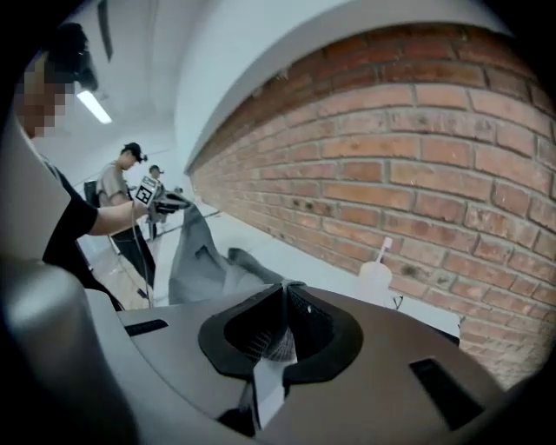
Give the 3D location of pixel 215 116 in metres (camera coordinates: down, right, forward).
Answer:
(-0.527, -0.347, 0.507)

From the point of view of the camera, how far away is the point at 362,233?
329 mm

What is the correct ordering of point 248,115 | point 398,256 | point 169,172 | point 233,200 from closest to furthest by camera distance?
point 398,256, point 248,115, point 233,200, point 169,172

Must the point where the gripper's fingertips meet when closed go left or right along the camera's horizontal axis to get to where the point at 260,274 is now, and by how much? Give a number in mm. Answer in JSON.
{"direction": "left", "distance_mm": 83}

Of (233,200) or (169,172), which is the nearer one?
(233,200)

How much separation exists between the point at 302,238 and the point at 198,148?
1.281 m

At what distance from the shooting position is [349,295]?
1.071 ft

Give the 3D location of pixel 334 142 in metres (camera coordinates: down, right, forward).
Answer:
(-0.207, 0.127, 0.298)

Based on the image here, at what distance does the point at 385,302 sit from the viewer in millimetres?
274

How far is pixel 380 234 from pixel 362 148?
0.216 metres

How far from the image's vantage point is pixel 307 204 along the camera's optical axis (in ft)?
1.444

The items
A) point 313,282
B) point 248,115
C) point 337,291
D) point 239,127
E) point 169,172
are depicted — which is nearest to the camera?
point 337,291

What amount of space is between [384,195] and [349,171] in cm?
10.2

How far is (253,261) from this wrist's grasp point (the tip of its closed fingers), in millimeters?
449

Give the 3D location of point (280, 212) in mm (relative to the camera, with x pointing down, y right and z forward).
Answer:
(-41, -21, 568)

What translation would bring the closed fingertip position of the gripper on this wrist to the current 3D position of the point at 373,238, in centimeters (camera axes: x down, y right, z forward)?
(-0.8, 24.4, 20.2)

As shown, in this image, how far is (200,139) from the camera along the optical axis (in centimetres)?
78.4

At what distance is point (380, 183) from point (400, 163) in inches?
2.49

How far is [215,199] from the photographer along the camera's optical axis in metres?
1.326

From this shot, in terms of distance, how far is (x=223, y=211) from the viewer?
1.231 meters

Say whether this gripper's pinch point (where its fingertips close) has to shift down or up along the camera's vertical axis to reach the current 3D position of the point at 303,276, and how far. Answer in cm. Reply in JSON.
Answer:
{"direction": "down", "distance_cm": 13.3}

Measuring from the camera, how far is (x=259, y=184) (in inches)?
24.09

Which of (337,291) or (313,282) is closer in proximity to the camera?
(337,291)

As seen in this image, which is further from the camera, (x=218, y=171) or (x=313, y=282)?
(x=218, y=171)

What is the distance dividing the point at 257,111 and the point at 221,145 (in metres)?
0.477

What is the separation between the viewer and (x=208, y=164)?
45.04 inches

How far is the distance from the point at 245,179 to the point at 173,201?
0.396 m
